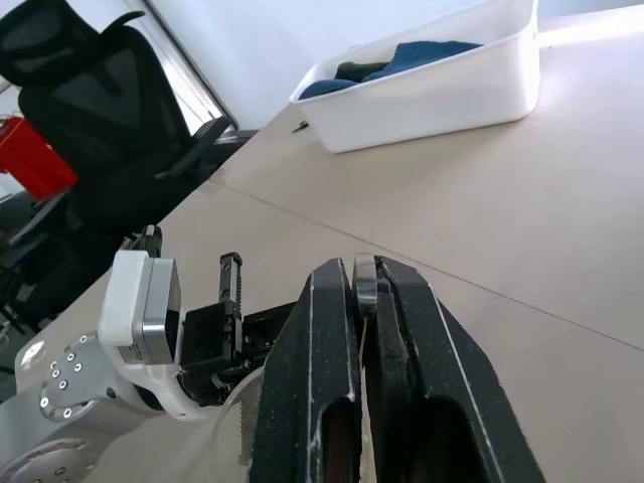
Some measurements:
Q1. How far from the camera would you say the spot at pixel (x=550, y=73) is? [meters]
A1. 0.431

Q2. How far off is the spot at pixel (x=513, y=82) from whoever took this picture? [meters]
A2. 0.367

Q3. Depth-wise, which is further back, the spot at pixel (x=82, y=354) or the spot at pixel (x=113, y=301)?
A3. spot at pixel (x=82, y=354)

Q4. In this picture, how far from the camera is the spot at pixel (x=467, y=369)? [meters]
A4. 0.060

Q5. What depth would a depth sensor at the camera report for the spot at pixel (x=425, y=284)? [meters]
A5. 0.077

